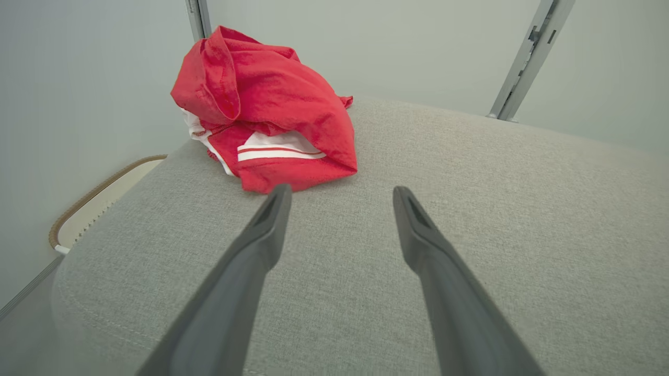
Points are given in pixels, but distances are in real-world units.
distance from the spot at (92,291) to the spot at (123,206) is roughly 9 centimetres
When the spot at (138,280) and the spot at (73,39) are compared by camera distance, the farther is the spot at (73,39).
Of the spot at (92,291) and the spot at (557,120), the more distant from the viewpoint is the spot at (557,120).
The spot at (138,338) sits 19 centimetres from the camera.
